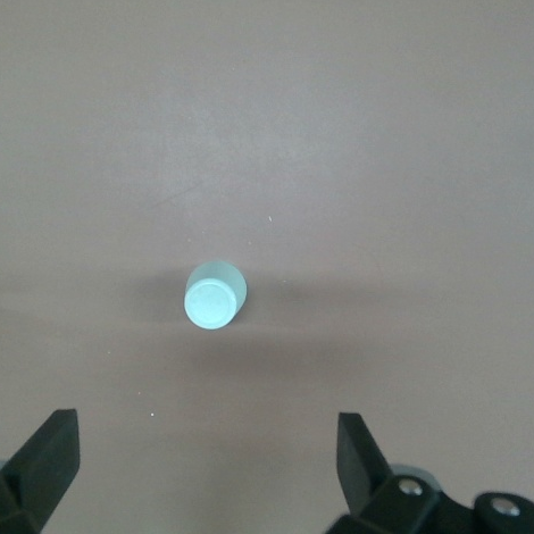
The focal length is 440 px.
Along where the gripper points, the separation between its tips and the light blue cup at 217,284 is 31.1cm.
